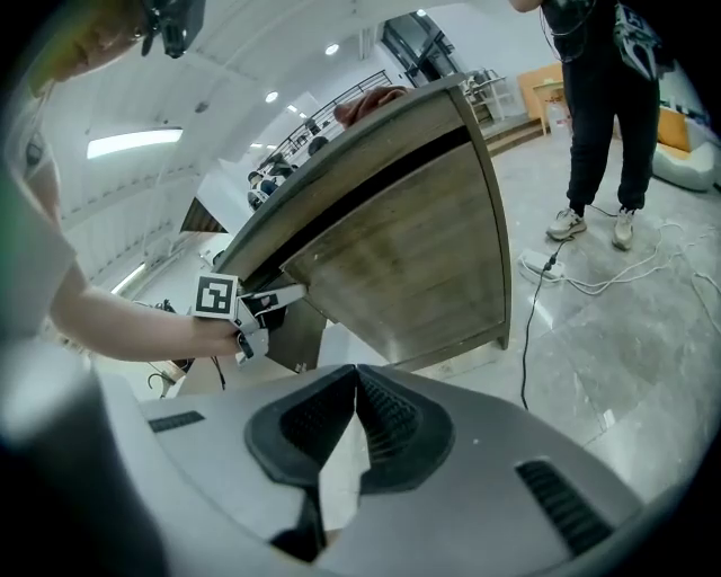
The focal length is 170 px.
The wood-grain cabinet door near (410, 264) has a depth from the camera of 28.9 cm.
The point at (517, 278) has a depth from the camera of 60.8 cm.
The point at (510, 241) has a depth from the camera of 73.6 cm.
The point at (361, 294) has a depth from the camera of 33.5 cm.
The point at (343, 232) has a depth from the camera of 25.3 cm.
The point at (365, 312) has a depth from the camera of 36.9 cm.
